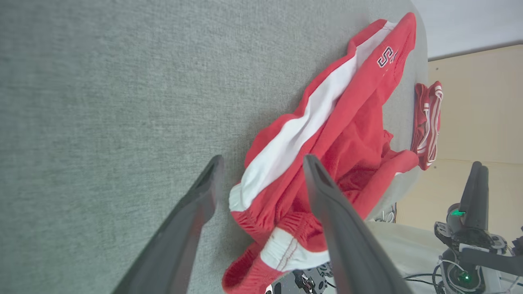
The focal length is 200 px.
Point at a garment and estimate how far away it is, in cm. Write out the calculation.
Location: (429, 96)
Edges: (414, 124), (439, 126)
Span in the image = √((439 − 414)² + (126 − 124)²) = 25 px
Actual span ≈ 5.4 cm
Distance = focal length × actual span ÷ span in the image = 200 × 5.4 ÷ 25 = 43.2 cm
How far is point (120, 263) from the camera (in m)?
0.12
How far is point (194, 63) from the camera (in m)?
0.14
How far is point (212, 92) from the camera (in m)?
0.15
